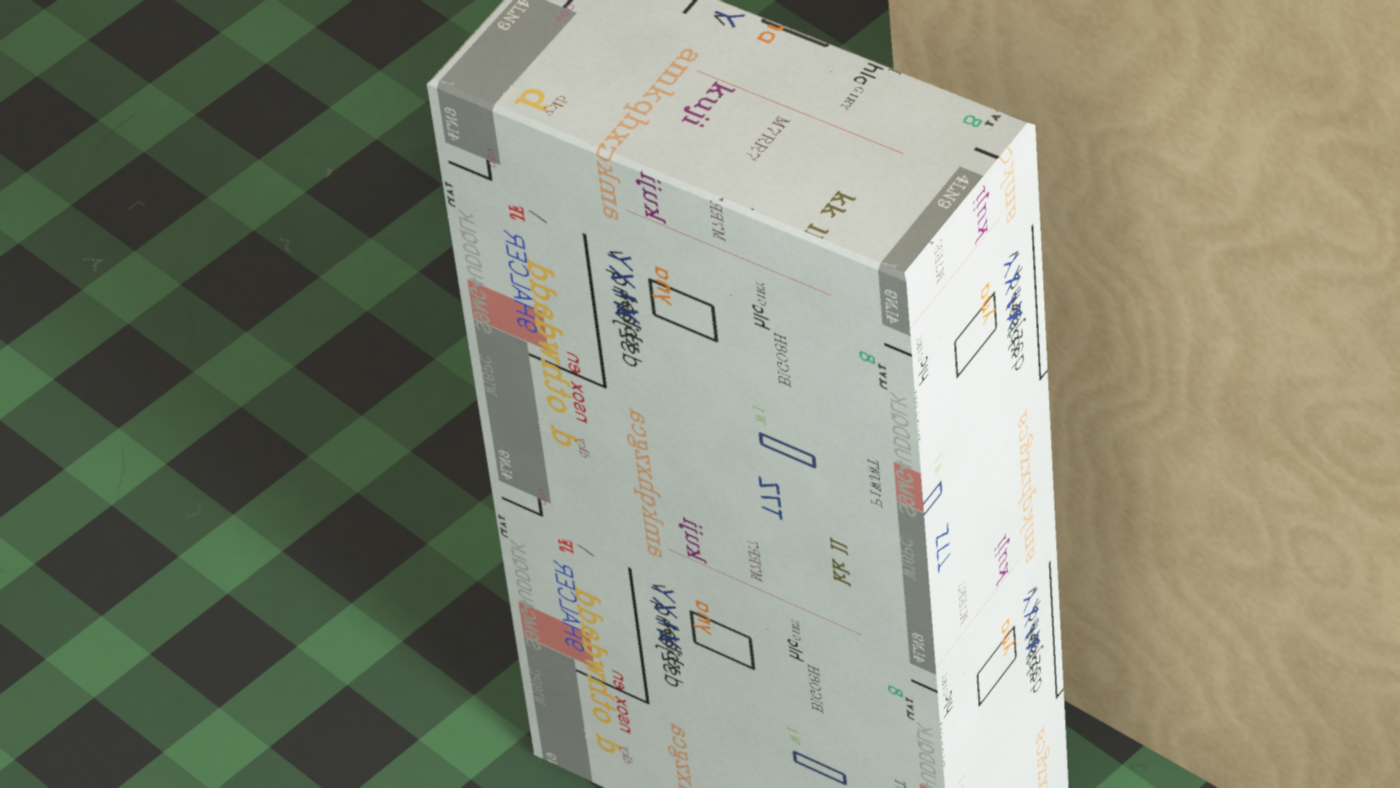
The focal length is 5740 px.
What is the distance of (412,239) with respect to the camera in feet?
3.550

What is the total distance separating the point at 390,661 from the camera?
1013mm

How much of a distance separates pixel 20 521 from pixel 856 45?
19.0cm

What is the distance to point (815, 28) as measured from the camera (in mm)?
1112

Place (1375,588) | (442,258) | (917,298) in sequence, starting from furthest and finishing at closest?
(442,258) > (1375,588) > (917,298)

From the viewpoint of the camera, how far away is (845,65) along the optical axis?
86.8cm

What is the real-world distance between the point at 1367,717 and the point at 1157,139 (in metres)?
0.118

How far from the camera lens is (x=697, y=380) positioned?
887 millimetres

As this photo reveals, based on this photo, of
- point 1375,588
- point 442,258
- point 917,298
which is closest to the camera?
point 917,298

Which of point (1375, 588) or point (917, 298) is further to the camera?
point (1375, 588)

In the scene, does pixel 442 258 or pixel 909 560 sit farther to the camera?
pixel 442 258

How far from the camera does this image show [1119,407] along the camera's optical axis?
0.925 meters

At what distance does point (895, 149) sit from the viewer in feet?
2.807

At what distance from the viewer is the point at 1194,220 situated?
878 mm

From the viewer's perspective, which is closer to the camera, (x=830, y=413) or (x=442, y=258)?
(x=830, y=413)

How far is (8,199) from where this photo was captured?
3.601 ft

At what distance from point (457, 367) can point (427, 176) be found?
0.165 ft

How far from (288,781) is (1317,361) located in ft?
0.706

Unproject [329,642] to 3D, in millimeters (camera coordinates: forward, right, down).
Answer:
(1017, -66, 44)

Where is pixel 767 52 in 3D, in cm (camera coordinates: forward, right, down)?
(87.1, 1.0, -5.2)

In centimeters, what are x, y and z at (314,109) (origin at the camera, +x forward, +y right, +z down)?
(110.7, -7.4, -5.5)

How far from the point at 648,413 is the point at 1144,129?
9.2 centimetres

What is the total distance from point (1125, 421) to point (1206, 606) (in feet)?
0.128
